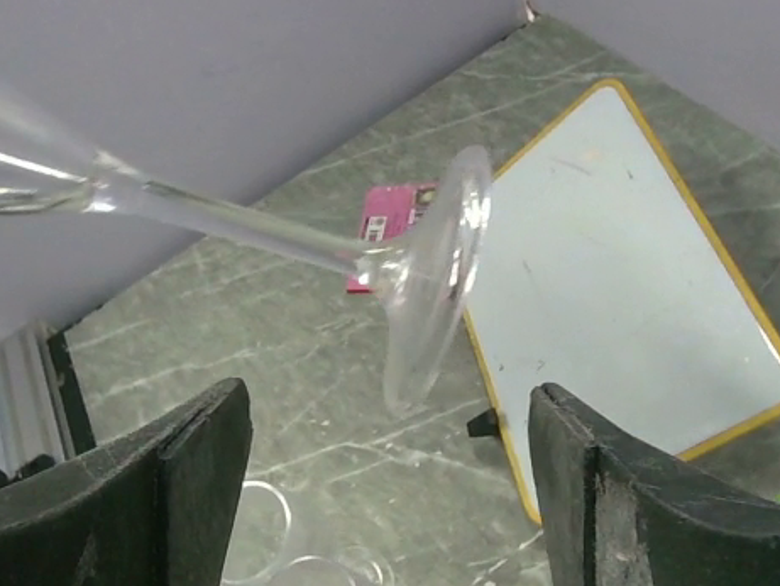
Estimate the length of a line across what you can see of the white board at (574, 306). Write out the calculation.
Actual size ≈ 21.0 cm
Edge pixels: (478, 355), (717, 235)
Apparent size = √((717 − 478)² + (355 − 235)²) = 267 px
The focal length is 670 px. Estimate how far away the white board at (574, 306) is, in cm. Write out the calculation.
Distance from the camera = focal length × actual size ÷ apparent size = 670 × 21.0 ÷ 267 = 52.7 cm
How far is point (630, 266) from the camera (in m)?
0.476
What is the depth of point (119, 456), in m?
0.098
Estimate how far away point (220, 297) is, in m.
0.728
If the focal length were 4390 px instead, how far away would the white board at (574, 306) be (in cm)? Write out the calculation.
Distance from the camera = focal length × actual size ÷ apparent size = 4390 × 21.0 ÷ 267 = 345.3 cm
